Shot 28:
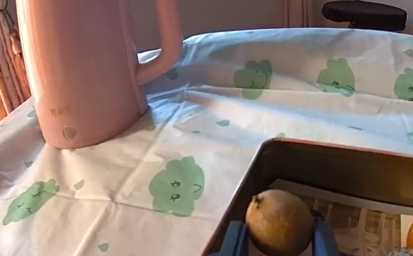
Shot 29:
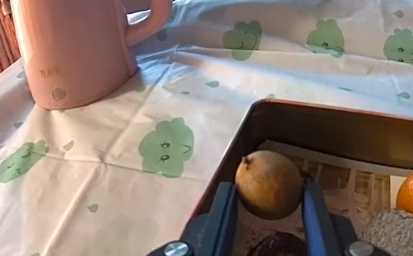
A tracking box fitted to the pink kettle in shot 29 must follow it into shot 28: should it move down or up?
down
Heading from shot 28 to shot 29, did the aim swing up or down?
down
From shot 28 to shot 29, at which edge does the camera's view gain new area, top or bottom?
bottom
